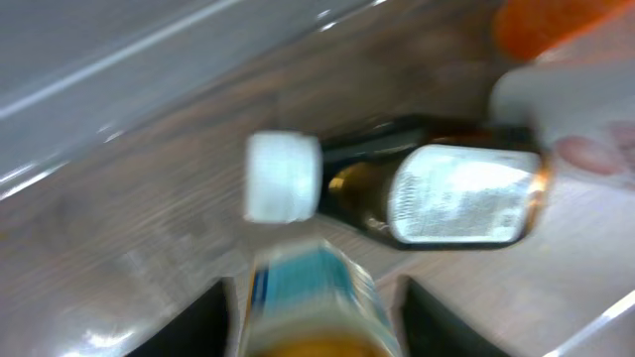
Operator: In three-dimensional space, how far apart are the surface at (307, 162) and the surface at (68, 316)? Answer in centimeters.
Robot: approximately 11.6 cm
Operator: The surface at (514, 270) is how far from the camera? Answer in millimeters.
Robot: approximately 175 mm
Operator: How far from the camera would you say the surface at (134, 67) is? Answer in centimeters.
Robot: approximately 11.6 cm
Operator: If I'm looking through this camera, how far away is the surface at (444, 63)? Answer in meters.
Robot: approximately 0.143 m
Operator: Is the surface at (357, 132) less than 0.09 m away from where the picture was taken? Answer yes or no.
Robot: no
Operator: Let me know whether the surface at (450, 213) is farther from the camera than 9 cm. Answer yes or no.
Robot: yes
